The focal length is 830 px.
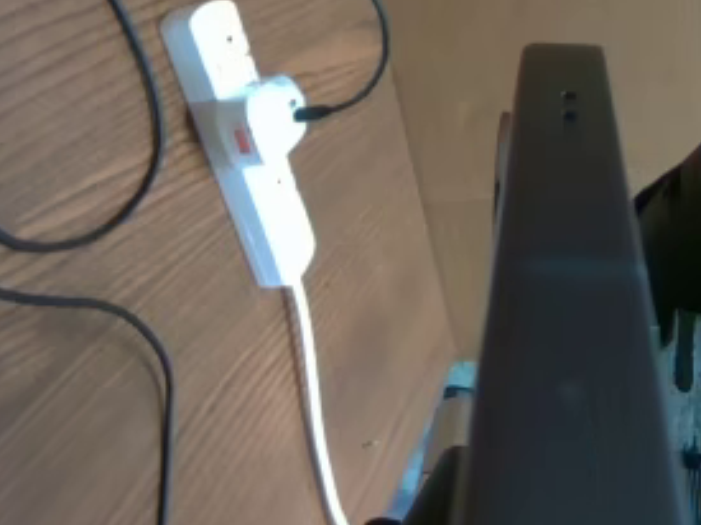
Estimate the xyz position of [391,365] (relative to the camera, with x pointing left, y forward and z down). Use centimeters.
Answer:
(-4.4, 83.9, 10.1)

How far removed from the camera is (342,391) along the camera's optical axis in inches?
29.29

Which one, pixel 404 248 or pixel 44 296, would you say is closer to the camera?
pixel 44 296

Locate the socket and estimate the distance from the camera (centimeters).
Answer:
(243, 141), 54.7 centimeters

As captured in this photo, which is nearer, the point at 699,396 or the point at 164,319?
the point at 699,396

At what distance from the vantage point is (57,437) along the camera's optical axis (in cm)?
45.8

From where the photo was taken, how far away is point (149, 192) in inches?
20.77

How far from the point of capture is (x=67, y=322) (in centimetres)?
46.7

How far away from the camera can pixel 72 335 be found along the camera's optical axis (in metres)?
0.47

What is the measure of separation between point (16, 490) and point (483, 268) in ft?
2.05

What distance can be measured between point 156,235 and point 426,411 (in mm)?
468

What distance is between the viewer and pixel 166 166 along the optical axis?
543 millimetres

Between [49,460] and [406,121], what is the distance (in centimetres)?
56.4

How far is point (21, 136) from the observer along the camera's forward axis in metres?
0.44

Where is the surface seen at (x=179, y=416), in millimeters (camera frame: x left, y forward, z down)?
(101, 545, 93)

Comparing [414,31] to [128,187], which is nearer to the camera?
[128,187]

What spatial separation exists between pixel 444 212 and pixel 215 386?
440 millimetres

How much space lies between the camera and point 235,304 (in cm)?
60.6
